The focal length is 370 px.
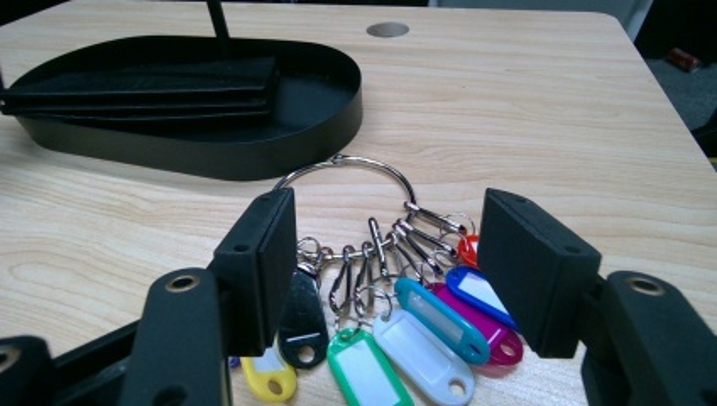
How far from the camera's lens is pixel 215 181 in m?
0.242

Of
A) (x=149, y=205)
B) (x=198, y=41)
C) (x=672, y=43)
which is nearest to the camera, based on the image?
(x=149, y=205)

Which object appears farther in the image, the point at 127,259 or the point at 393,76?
the point at 393,76

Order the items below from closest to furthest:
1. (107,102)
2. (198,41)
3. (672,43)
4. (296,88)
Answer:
1. (107,102)
2. (296,88)
3. (198,41)
4. (672,43)

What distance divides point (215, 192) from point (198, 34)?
0.306 metres

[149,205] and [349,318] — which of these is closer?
[349,318]

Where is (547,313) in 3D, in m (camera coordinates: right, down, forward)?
(0.038, 0.023, 0.074)

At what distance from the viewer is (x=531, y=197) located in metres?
0.216

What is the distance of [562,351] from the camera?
0.250ft

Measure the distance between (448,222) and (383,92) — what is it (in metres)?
0.163

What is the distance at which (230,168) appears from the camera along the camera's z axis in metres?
0.234

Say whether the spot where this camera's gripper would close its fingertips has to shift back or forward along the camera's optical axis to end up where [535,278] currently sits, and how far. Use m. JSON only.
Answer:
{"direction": "back", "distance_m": 0.035}

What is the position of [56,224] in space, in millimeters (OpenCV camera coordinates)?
(-184, 13, 222)

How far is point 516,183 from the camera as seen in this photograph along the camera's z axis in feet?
0.737

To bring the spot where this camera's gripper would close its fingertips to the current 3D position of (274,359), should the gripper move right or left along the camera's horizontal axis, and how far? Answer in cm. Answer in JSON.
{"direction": "left", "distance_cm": 4.3}

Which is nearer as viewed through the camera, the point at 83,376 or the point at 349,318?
the point at 83,376

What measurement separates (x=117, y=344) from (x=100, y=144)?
0.794 feet

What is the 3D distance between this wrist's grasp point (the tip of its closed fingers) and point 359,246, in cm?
8.6

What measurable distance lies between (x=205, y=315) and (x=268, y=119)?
24.8cm

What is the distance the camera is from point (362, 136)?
0.889 feet

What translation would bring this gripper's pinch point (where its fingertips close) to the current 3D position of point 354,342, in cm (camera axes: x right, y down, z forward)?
(-1.0, 5.2, 4.1)

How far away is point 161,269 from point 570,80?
34.1 centimetres

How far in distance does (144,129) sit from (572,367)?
1.010 ft

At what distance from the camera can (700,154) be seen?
0.768 ft

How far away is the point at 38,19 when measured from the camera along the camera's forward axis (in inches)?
20.75

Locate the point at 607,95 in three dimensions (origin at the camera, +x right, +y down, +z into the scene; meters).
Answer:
(0.201, -0.086, 0.293)

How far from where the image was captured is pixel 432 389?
13.9 centimetres
